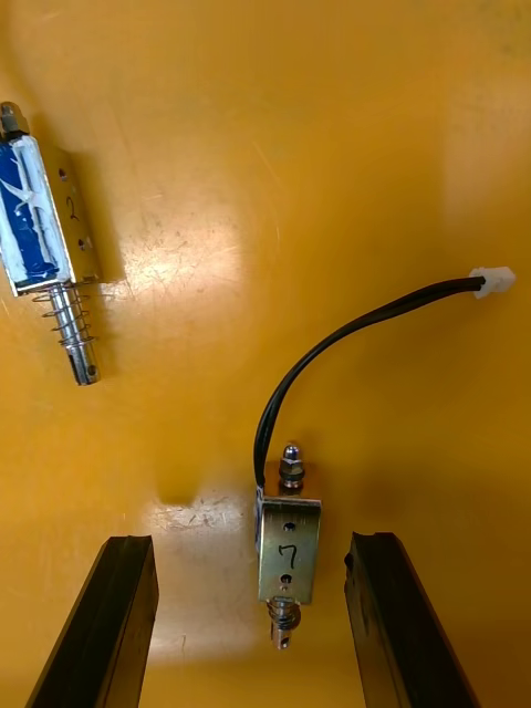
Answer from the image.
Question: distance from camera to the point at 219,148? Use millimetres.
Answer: The depth is 95 millimetres.

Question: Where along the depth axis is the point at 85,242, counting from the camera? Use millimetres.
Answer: Its depth is about 96 millimetres.

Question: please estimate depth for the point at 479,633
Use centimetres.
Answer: Roughly 12.1 centimetres from the viewpoint.

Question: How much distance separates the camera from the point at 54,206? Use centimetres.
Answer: 8.7 centimetres, roughly.

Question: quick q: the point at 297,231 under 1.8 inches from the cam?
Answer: No.

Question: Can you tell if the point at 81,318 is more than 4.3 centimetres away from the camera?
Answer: Yes.

